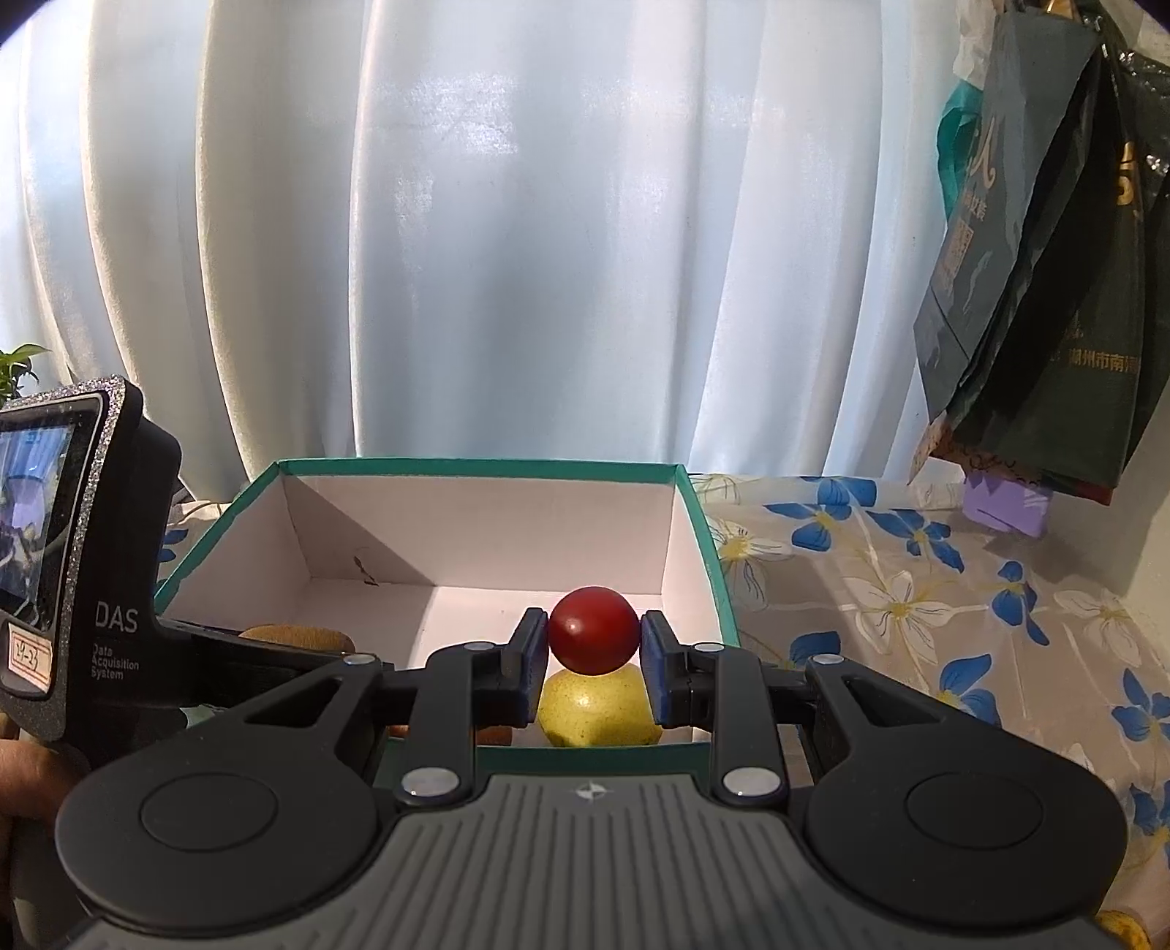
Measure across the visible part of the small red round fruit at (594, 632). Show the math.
True span ≈ 2.3 cm
Edges: (594, 587), (594, 674)
Apparent span = 674 − 587 = 87 px
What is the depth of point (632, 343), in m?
0.497
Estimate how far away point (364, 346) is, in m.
0.447
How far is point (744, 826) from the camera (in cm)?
4.8
